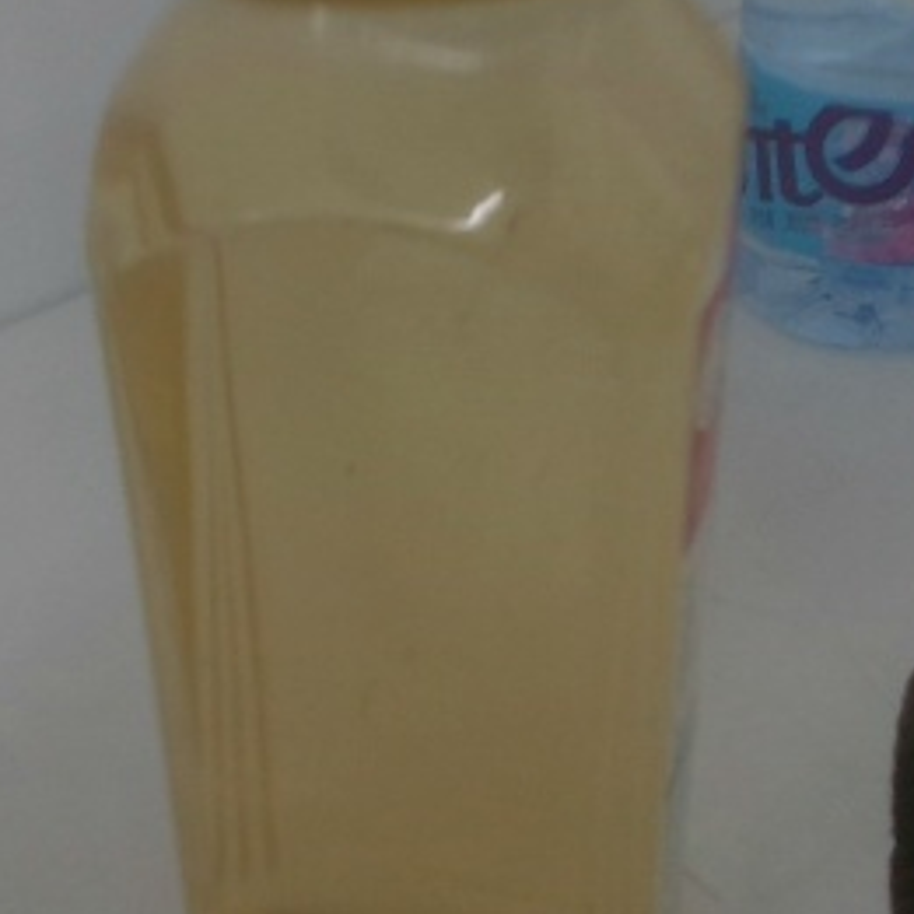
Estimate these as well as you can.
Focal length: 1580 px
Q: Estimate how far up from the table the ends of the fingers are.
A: 4.1 inches.
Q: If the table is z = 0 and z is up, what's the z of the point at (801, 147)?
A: 1.9 inches.
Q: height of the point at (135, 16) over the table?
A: 2.5 inches.
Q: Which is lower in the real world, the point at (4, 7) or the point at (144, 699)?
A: The point at (144, 699).
